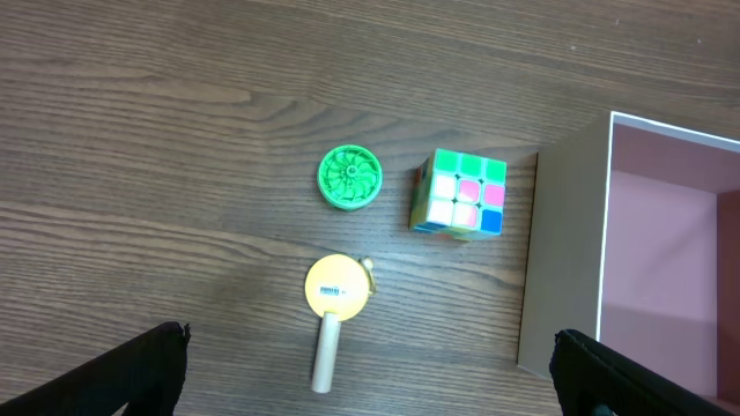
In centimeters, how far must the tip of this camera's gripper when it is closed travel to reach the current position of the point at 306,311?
21.3

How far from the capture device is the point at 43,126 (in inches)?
11.61

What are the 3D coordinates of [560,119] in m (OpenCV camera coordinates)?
(0.181, -0.086, 0.358)

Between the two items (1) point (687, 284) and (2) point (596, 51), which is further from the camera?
(2) point (596, 51)

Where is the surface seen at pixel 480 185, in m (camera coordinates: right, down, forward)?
(0.080, -0.017, 0.275)

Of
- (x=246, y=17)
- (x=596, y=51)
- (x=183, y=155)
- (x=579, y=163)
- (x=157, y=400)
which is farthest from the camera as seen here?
(x=596, y=51)

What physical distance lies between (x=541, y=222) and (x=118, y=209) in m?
0.34

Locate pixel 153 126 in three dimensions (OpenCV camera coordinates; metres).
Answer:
(-0.179, -0.068, 0.306)

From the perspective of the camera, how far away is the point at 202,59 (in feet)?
1.06

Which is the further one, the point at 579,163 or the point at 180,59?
the point at 180,59

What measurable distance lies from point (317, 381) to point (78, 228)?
0.22m

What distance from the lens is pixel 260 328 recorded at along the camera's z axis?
290mm

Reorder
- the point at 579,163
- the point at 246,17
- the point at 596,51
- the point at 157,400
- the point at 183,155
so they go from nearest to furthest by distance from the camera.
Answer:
the point at 157,400
the point at 579,163
the point at 183,155
the point at 246,17
the point at 596,51

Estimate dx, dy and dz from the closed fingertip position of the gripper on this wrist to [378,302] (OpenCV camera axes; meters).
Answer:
(0.007, 0.042, 0.211)

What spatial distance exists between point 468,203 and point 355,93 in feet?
0.48

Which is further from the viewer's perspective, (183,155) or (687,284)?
(687,284)

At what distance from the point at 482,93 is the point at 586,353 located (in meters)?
0.31

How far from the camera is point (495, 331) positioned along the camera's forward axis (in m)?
0.32

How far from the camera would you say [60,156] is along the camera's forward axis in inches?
11.52

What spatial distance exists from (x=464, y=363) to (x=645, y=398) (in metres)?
0.26

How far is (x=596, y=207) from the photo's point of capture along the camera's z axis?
251mm

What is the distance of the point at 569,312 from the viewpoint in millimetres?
257

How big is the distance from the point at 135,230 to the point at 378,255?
0.630 feet

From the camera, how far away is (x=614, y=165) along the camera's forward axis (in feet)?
1.12

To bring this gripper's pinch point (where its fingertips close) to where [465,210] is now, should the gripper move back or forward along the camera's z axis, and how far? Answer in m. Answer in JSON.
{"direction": "forward", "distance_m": 0.175}

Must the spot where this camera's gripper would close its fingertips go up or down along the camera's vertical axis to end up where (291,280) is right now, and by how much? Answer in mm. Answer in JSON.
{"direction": "down", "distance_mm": 23}

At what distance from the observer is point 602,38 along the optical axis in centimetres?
38.1
